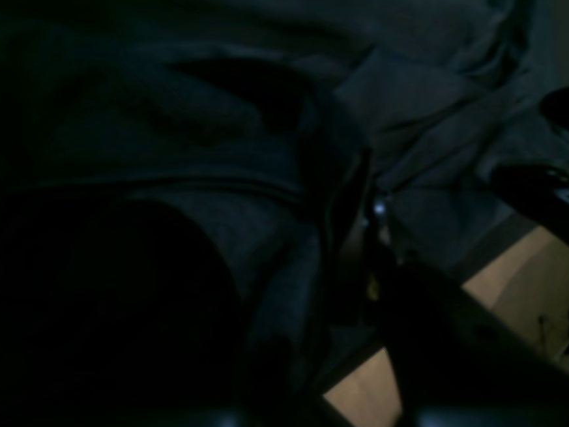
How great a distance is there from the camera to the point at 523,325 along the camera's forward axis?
1.626 m

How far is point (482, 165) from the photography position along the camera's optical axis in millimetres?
224

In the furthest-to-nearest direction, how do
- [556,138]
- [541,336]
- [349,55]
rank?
1. [541,336]
2. [556,138]
3. [349,55]

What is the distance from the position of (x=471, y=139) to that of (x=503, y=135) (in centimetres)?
3.6

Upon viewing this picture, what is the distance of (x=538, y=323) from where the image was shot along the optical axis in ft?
5.522

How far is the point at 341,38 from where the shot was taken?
0.581 feet

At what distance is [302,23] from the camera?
0.544 feet

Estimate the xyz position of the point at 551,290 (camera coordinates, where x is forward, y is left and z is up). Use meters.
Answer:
(1.712, -1.421, -0.413)

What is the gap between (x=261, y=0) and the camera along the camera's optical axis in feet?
0.510

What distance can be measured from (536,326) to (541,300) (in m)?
0.141

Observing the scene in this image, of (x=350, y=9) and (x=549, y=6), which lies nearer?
(x=350, y=9)

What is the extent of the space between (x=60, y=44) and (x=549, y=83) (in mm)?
318

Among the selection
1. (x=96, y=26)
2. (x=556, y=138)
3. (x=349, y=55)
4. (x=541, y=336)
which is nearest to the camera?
(x=96, y=26)

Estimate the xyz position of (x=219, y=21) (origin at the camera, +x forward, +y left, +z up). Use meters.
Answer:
(0.152, 0.026, 0.080)

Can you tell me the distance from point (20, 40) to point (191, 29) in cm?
5.6

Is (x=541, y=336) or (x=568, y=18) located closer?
(x=568, y=18)

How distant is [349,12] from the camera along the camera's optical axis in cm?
17.7

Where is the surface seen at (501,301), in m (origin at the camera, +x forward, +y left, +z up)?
(1.528, -1.011, -0.412)

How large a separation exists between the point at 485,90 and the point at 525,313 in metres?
1.854

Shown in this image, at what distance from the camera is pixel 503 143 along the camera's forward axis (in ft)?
0.766

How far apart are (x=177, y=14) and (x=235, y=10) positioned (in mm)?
24

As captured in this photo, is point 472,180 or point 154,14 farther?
point 472,180

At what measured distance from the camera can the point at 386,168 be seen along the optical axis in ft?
0.619
